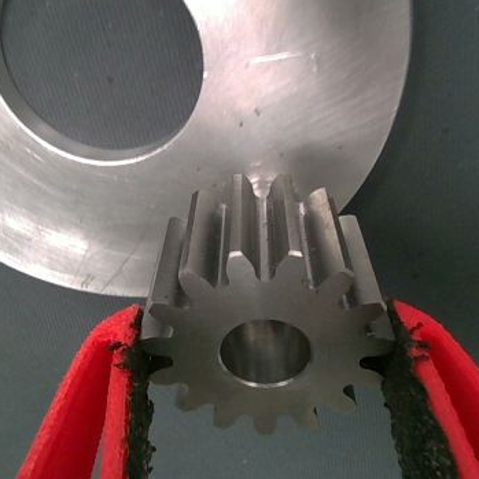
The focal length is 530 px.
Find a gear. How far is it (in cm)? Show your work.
Pixel: (264, 308)
Edges: (143, 334), (373, 276)
Apparent size = √((373 − 143)² + (334 − 276)²) = 237 px
Actual size ≈ 3.9 cm
Distance from the camera = focal length × actual size / apparent size = 530 × 3.9 / 237 = 8.7 cm
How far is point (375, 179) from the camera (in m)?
0.131
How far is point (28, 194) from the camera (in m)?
0.138
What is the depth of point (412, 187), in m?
0.131
